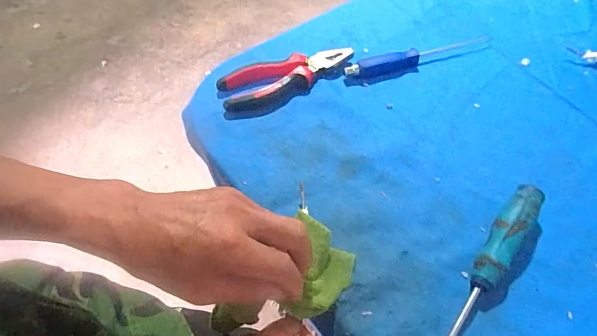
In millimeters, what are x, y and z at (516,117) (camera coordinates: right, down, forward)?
(241, -55, 457)

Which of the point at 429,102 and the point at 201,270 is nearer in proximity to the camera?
the point at 201,270

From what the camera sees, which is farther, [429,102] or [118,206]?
[429,102]

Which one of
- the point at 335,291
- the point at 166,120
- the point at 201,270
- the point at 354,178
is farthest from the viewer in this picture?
the point at 166,120

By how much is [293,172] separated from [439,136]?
163mm

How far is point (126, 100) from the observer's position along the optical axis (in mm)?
1352

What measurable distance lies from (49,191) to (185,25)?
4.623 feet

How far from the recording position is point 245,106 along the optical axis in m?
0.471

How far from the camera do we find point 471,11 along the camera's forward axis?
57.1 centimetres

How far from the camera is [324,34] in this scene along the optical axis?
1.787ft

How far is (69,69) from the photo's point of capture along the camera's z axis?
1.469m

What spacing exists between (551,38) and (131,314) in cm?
58.4

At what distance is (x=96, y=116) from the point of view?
1.335 metres

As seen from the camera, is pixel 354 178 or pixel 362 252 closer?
pixel 362 252

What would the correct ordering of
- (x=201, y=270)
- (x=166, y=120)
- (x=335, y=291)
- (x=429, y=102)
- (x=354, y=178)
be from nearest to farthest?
(x=201, y=270), (x=335, y=291), (x=354, y=178), (x=429, y=102), (x=166, y=120)

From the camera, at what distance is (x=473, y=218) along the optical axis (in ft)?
1.258

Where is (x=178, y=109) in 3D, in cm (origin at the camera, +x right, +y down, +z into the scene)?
(-37.2, -17.9, 134.8)

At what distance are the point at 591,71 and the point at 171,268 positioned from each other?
0.518 meters

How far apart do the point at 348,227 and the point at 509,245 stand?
0.138 metres

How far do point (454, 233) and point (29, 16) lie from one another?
1795 millimetres

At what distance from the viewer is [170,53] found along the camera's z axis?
1512mm

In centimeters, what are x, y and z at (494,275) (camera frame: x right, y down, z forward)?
(16.0, 8.8, 32.8)

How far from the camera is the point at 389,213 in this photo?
39.2 cm
